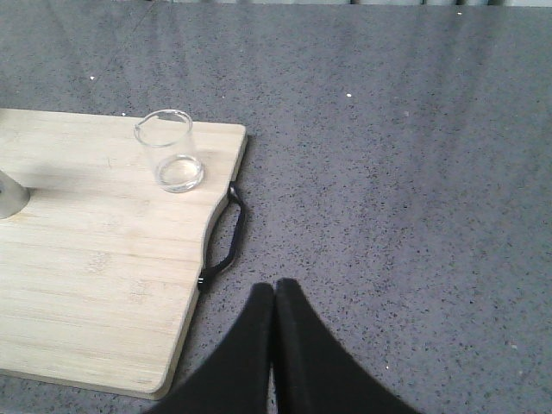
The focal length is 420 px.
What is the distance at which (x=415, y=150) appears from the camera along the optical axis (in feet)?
1.448

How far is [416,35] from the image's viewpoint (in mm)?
598

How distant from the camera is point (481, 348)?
30.1 cm

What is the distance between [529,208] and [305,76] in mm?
299

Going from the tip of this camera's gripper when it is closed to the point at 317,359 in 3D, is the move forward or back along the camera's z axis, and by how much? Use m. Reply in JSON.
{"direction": "back", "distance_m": 0.041}

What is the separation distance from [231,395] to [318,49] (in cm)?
57.6

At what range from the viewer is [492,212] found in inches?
15.05

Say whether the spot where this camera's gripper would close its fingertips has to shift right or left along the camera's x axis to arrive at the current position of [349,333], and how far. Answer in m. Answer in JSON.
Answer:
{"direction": "right", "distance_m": 0.051}

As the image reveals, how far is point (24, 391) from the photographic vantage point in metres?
0.293

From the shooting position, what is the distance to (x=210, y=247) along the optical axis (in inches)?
14.55

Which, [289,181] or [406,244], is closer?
[406,244]

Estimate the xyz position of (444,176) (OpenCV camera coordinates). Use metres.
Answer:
(0.161, -0.021, 0.415)

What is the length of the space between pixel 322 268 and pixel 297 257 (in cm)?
2.3

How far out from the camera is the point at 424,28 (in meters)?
0.611

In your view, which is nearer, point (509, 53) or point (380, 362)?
point (380, 362)

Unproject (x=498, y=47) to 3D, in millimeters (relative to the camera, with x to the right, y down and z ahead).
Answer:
(292, -200, 567)

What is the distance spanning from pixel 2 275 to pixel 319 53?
1.476ft

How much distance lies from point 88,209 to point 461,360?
1.073 ft

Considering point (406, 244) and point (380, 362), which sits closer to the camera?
point (380, 362)

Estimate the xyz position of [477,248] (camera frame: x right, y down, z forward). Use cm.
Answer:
(16.6, 4.3, 35.7)

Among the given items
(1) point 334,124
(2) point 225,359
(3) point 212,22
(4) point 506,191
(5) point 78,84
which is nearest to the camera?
(2) point 225,359

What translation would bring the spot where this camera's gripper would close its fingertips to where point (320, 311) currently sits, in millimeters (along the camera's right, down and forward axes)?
(31, 55, 207)

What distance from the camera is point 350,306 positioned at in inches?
12.85

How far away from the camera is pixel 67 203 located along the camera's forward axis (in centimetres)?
38.8

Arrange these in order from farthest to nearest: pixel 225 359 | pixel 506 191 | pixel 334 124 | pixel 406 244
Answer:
1. pixel 334 124
2. pixel 506 191
3. pixel 406 244
4. pixel 225 359

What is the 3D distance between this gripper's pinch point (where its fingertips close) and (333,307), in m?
0.220

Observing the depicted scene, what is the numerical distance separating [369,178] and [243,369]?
36.1 cm
